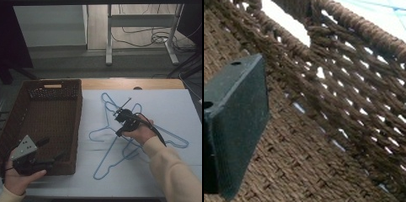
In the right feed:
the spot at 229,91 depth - 85 mm
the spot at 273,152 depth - 236 mm
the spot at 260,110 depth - 107 mm
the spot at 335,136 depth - 238 mm
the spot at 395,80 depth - 152 mm
